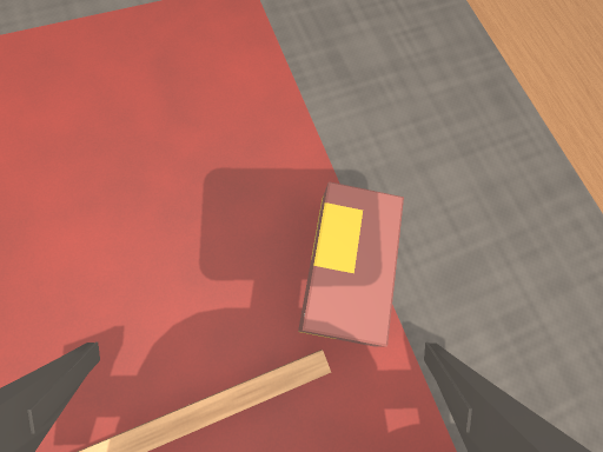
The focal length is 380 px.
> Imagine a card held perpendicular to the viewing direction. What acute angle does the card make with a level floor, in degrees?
18
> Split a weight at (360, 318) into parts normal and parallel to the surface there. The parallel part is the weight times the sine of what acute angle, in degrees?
0
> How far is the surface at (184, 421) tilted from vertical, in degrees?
90
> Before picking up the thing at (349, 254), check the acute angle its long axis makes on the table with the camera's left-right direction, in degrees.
80
